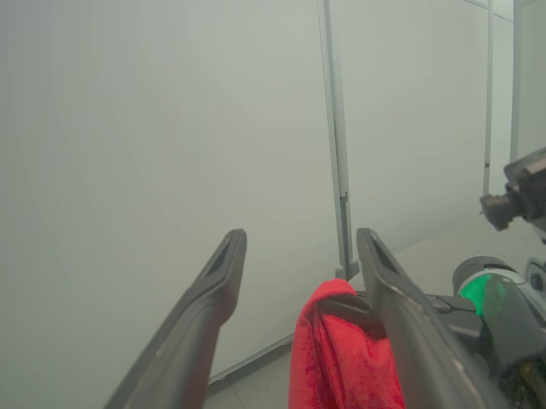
Of pixel (267, 294) and pixel (161, 245), which has the smaller depth? -> pixel (161, 245)
Between pixel (161, 245) and pixel (189, 249), how far is it in millimetres? -> 66
So how far away from us is pixel (224, 383) in this picture in millimetres? -> 841
Depth-wise, pixel (189, 249) or pixel (435, 28): which comes first? -> pixel (189, 249)
